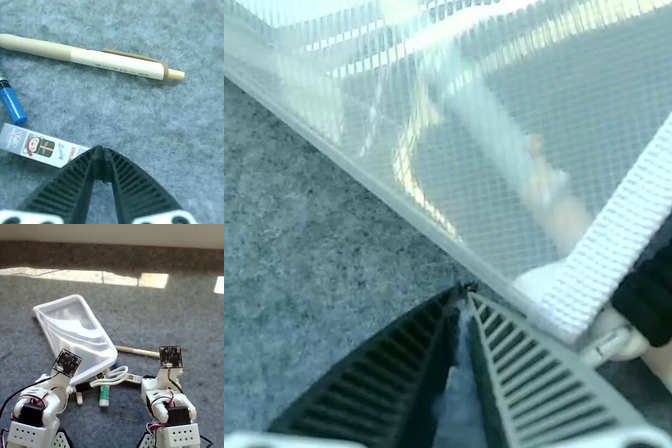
Q1. depth of pixel (268, 60)
I need it in m. Tell me briefly.
A1. Approximately 0.152 m.

Q2. Tell me the distance from the viewpoint to pixel (546, 33). I need it in m. Tell me briefly.
A2. I'd estimate 0.134 m.

Q3. How far does pixel (427, 285) sit from pixel (575, 383), in m? Tell me briefly.
A3. That's roughly 0.061 m.

Q4. If you measured from the camera, would pixel (580, 166) or pixel (575, 383) be closer? Tell me briefly.
A4. Pixel (575, 383), I think.

Q5. Compute the depth of pixel (464, 228) in camera coordinates. I need it in m. Tell me briefly.
A5. That's 0.135 m.

Q6. Work out how far pixel (505, 183) is from the camera's viewpoint. I need it in m. Tell me briefly.
A6. 0.133 m from the camera.

Q7. So how far is pixel (505, 183) from pixel (464, 228), in m? Tell me briefly.
A7. Around 0.017 m.

